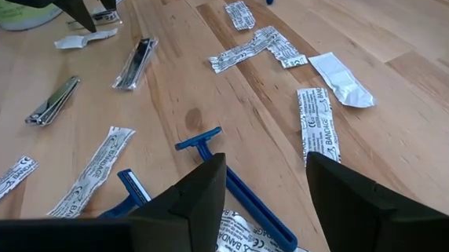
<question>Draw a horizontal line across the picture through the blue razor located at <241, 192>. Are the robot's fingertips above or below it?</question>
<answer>above</answer>
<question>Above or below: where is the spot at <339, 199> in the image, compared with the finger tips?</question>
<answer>below</answer>
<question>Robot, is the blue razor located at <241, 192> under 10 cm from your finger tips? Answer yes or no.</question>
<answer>yes</answer>
